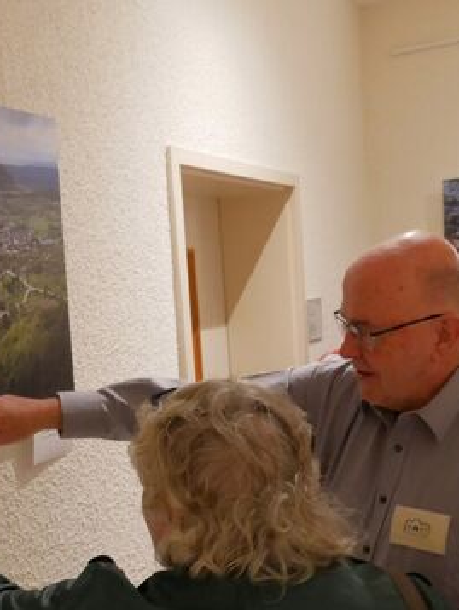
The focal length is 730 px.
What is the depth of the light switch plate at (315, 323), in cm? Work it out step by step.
Endpoints: (314, 297), (316, 342)
Physical span ~ 21.3 cm
Span in pixels = sqrt((316 - 314)**2 + (342 - 297)**2) = 45 px
Distance from the camera = focal length * physical span / span in pixels = 730 * 21.3 / 45 = 345.5 cm
